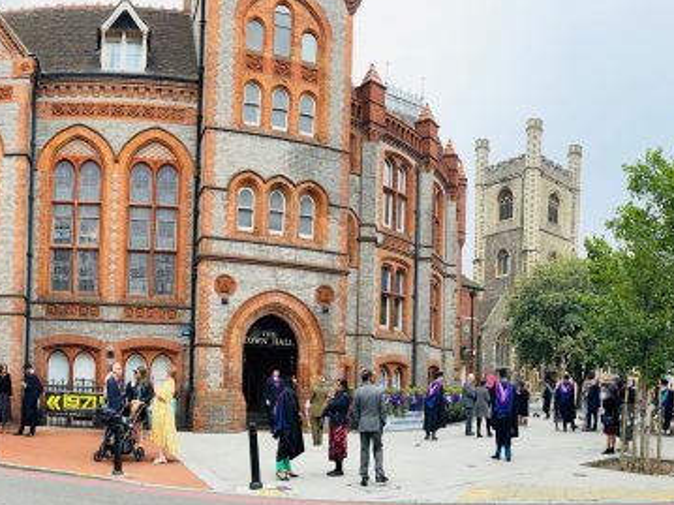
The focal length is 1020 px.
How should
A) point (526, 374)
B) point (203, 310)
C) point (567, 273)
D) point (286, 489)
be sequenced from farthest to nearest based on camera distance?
1. point (526, 374)
2. point (567, 273)
3. point (203, 310)
4. point (286, 489)

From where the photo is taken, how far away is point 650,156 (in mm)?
29580

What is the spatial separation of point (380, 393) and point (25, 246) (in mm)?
14520

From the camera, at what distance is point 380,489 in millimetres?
14540

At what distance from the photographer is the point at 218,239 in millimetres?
25542

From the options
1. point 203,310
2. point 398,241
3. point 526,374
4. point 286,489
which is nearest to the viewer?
point 286,489

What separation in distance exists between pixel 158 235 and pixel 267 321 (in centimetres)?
362

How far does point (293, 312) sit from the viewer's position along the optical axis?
2620 cm

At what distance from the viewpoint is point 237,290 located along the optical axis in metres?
25.6

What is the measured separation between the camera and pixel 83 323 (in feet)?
88.7

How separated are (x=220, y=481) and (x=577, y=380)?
4620cm

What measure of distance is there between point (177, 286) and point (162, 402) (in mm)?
9509

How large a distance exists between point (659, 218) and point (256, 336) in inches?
476

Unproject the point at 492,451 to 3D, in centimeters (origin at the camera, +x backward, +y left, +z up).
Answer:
(-2039, -317, -405)

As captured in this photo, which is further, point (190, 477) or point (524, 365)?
point (524, 365)

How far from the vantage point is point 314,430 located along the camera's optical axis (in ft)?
67.5

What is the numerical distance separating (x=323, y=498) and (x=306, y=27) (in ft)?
54.3

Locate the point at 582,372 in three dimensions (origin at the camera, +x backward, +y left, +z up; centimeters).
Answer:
(-5607, -1388, -680)

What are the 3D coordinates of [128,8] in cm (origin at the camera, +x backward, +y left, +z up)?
(-2802, 537, 642)

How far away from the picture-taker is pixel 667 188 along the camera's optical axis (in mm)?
28497

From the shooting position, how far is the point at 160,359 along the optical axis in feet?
88.7

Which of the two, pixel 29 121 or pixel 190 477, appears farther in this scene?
pixel 29 121

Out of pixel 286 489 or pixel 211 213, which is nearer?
pixel 286 489
